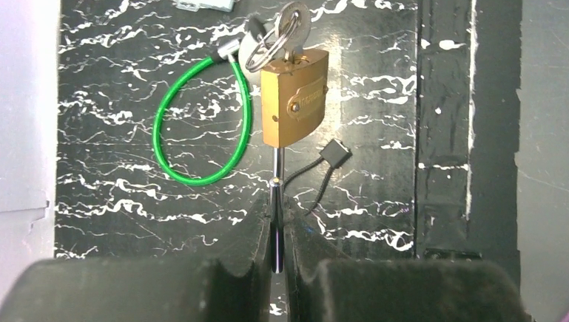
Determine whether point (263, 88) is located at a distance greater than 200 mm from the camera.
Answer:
no
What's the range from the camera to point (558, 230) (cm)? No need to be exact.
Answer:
39 cm
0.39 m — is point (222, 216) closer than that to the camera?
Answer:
no
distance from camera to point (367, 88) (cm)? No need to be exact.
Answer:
47 cm
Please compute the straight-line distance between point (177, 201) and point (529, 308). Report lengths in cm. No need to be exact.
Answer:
54 cm
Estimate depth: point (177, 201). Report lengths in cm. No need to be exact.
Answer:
57 cm
